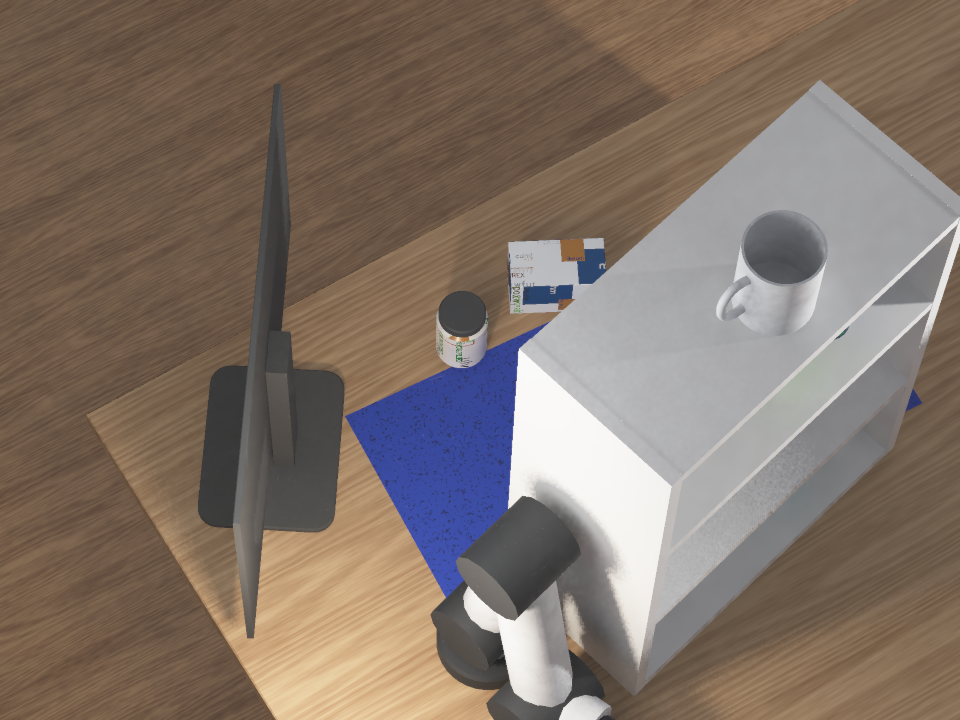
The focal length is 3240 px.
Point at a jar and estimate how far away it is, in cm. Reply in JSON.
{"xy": [461, 329], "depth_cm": 402.3}
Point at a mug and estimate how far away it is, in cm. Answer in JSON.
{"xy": [776, 274], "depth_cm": 346.3}
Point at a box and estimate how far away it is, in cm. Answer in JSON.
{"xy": [552, 272], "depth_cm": 409.2}
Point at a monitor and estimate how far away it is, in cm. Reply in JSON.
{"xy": [274, 411], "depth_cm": 389.0}
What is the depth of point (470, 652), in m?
3.84
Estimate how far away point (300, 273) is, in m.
5.23
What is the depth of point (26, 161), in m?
5.31
